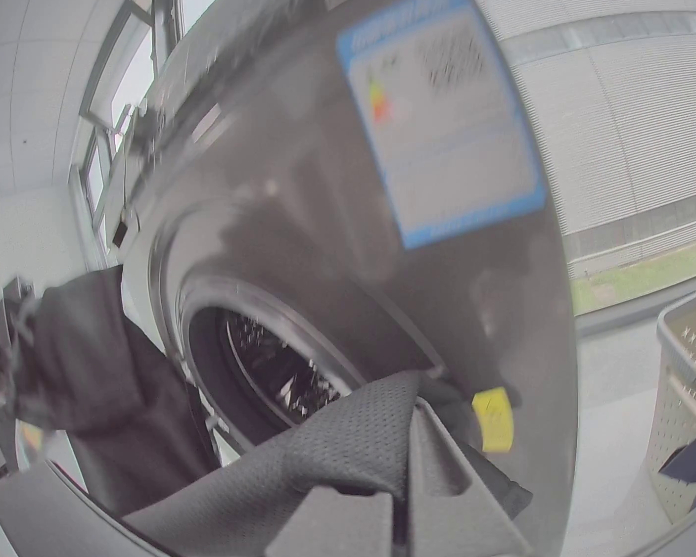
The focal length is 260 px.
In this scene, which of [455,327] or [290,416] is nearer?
[455,327]

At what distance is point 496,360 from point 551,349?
2.9 centimetres

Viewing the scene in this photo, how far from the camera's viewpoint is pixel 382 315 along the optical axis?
144 millimetres

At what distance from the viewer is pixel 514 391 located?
118 millimetres

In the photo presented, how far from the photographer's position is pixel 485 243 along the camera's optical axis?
0.101 metres

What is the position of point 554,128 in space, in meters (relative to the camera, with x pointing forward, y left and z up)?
(0.541, -0.615, 0.460)

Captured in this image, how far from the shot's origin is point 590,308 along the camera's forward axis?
668 mm

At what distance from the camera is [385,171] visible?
11.1 cm

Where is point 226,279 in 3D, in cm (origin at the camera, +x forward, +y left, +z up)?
(21.9, 10.6, -0.2)

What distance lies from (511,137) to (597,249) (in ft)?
3.019

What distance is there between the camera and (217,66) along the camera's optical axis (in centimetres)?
12.7

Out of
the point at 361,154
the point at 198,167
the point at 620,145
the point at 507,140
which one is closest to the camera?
the point at 507,140

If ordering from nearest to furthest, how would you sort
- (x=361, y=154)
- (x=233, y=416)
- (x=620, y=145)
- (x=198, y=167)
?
(x=361, y=154)
(x=198, y=167)
(x=233, y=416)
(x=620, y=145)

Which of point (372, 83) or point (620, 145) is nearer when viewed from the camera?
point (372, 83)

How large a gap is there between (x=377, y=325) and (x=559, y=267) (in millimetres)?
102

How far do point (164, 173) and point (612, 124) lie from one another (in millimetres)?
1064

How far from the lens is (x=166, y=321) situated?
34.0cm

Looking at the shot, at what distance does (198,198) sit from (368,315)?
161 millimetres

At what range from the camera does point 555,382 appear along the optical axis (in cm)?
10.4

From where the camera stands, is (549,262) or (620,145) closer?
(549,262)

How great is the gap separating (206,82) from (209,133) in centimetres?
3.6

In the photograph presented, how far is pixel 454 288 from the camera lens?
0.378 ft

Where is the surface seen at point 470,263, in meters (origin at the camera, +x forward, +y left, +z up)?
(0.107, -0.055, 0.006)
